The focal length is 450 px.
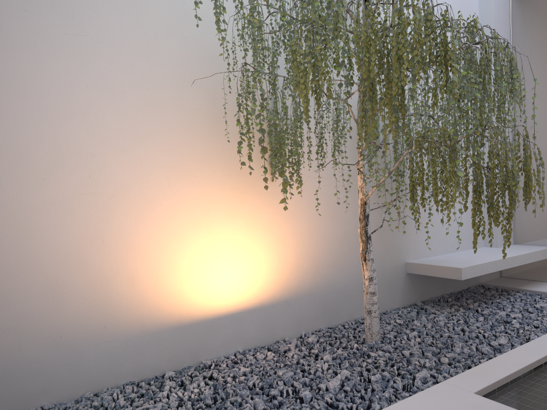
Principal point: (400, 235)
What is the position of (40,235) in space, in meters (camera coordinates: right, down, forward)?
(-1.94, 0.00, 2.43)

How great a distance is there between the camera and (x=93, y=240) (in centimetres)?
259

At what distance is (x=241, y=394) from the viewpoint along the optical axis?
247 cm

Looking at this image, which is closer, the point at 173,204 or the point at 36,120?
the point at 36,120

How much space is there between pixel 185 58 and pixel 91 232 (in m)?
1.21

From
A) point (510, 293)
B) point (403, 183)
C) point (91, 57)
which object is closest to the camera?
point (91, 57)

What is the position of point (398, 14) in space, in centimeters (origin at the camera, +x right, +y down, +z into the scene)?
(-2, -99, 200)

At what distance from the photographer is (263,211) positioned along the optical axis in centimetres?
325

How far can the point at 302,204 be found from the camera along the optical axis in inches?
136

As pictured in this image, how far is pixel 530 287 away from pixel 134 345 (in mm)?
3459

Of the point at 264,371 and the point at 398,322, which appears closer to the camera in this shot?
the point at 264,371

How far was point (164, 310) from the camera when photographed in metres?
2.85

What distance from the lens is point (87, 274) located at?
8.44 ft

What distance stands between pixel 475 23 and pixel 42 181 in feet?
8.57

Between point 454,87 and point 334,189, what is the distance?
5.58 feet

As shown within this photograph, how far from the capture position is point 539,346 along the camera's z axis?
2.87 metres

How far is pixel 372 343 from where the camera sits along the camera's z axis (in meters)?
3.18

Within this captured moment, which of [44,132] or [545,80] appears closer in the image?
[44,132]

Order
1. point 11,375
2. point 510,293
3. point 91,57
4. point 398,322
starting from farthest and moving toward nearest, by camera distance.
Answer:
point 510,293, point 398,322, point 91,57, point 11,375

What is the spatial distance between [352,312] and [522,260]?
5.48 ft

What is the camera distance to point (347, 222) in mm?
3746

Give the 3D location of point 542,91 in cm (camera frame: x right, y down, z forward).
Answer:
(143, -147, 458)

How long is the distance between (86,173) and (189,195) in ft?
1.85
